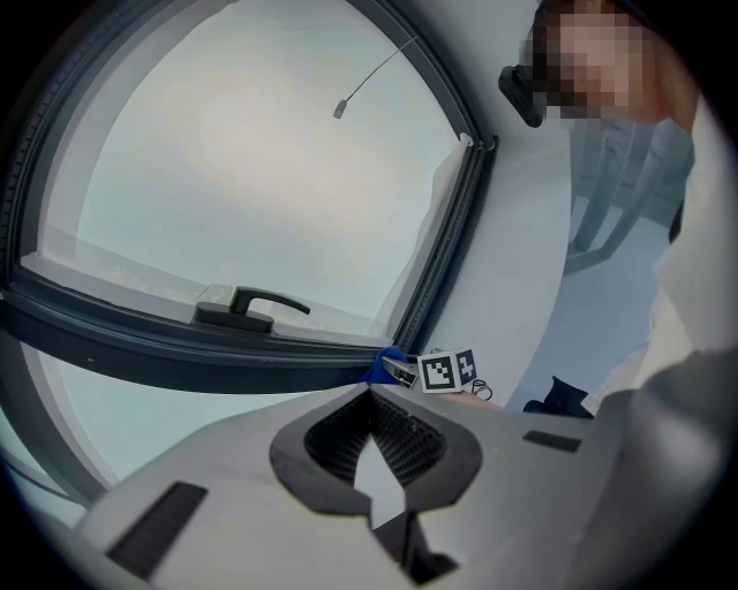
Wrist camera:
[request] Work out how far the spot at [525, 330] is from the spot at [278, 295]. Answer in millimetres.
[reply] around 500 mm
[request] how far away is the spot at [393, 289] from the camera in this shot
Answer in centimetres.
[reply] around 45.8 cm
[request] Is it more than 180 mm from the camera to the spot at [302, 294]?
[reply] yes
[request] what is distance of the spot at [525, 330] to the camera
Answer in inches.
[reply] around 12.0 in
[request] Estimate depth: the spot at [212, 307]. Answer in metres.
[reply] around 0.202 m
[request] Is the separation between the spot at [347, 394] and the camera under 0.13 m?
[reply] yes
